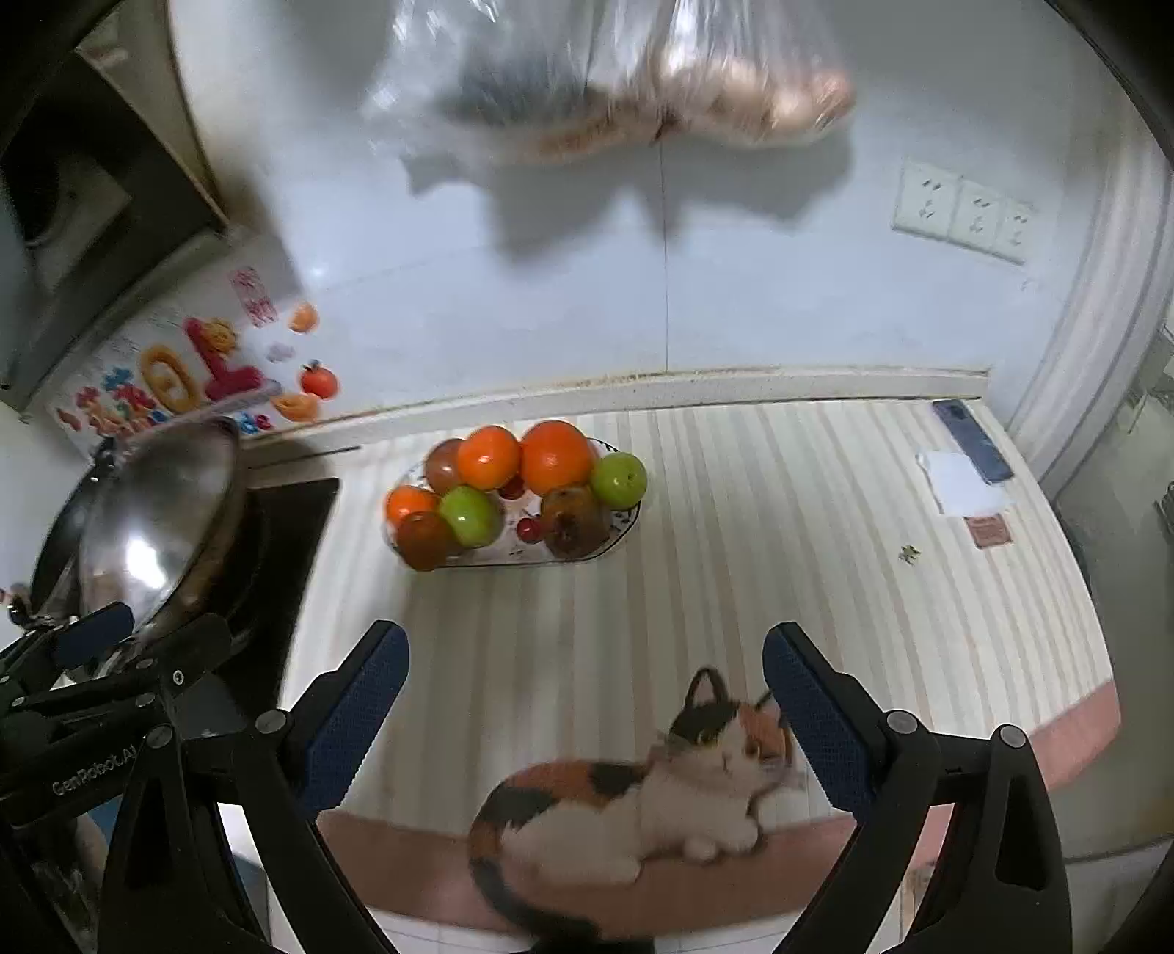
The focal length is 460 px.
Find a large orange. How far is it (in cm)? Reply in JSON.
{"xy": [556, 452], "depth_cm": 42.9}
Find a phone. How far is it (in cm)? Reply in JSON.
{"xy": [955, 415], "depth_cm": 48.7}
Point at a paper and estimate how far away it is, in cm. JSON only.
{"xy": [960, 488], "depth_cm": 41.9}
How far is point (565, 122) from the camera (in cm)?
23.7
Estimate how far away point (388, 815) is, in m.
0.29
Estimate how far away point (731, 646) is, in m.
0.36
